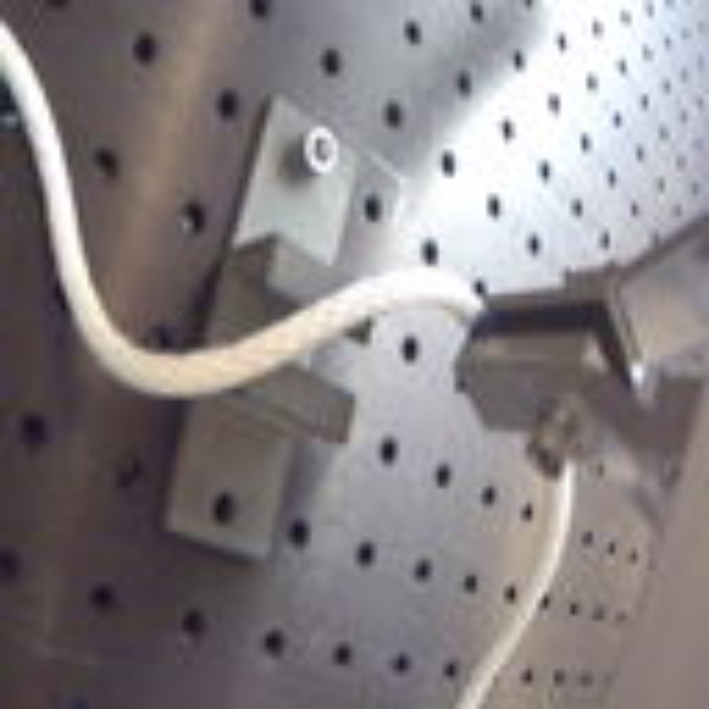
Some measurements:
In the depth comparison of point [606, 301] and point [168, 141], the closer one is point [606, 301].
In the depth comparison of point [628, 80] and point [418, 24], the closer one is point [418, 24].
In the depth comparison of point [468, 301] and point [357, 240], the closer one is point [468, 301].
